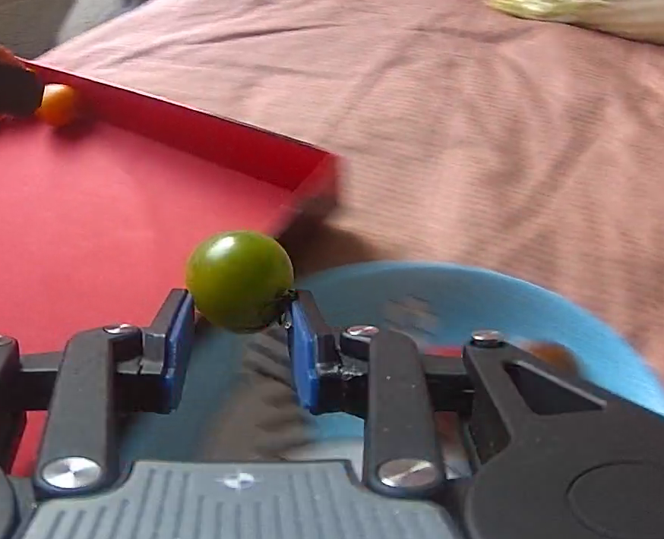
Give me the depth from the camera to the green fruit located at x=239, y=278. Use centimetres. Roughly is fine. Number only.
14
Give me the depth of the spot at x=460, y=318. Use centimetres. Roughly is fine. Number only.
24
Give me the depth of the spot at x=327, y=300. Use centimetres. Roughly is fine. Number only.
24
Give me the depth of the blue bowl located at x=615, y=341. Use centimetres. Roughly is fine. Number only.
21
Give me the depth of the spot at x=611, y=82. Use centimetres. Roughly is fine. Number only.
35
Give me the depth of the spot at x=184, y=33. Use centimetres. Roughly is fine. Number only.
43
